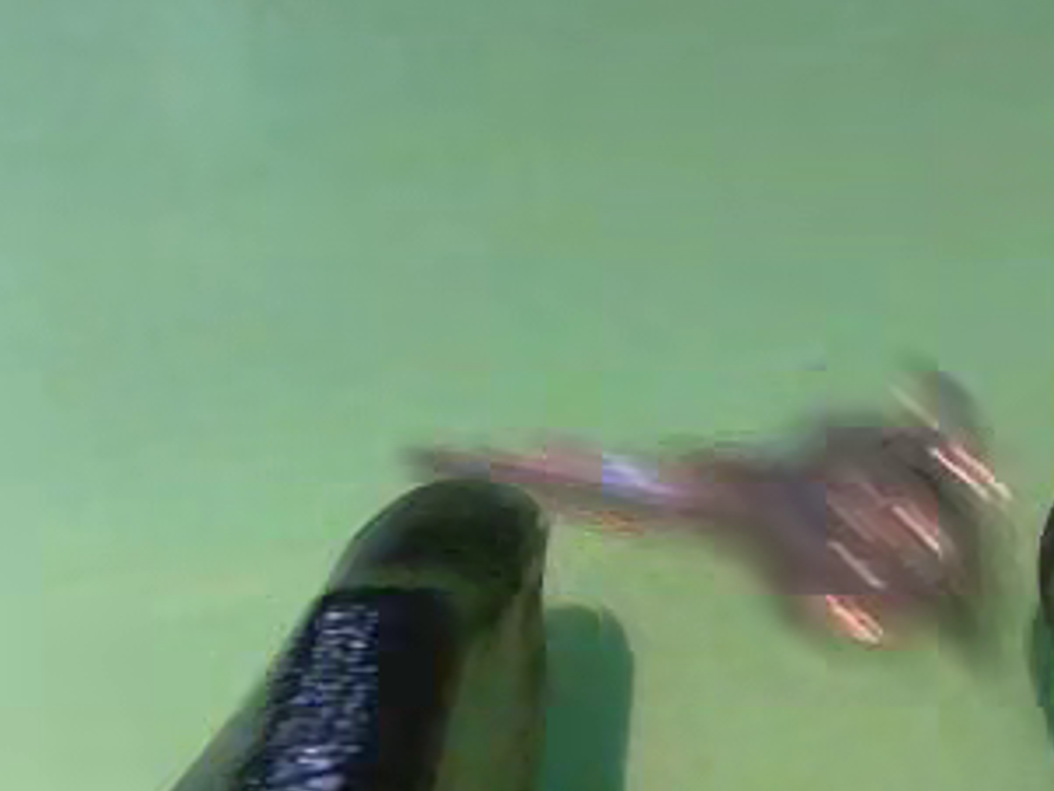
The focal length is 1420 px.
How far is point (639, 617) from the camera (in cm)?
12.6
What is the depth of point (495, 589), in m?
0.085
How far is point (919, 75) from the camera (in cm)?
19.2
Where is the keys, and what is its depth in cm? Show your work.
Location: (768, 498)
Edges: (417, 475), (1000, 514)
Size in the image = sqrt((1000 - 417)^2 + (514 - 475)^2) = 584 px
Real size ≈ 5.6 cm
Depth = focal length * real size / size in the image = 1420 * 5.6 / 584 = 13.6 cm
